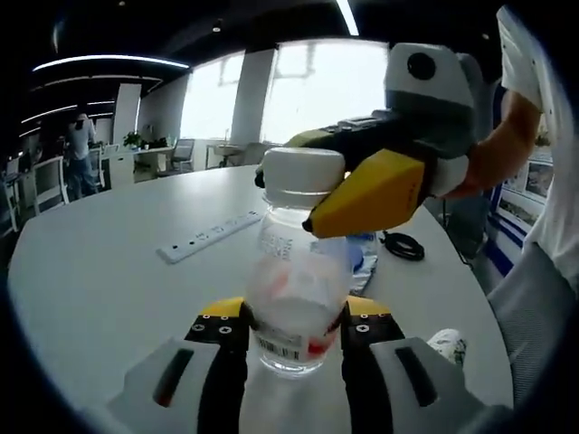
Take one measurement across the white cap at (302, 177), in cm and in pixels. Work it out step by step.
Real size ~ 3.0 cm
Edges: (265, 176), (342, 179)
Size in the image = sqrt((342 - 265)**2 + (179 - 176)**2) = 77 px
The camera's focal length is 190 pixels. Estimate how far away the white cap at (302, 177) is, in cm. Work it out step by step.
Distance = focal length * real size / size in the image = 190 * 3.0 / 77 = 7.4 cm
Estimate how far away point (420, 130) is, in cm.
10.2
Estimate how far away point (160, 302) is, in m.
0.173
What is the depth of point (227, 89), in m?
2.846
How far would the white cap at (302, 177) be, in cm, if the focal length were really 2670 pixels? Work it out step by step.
Distance = focal length * real size / size in the image = 2670 * 3.0 / 77 = 104.0 cm
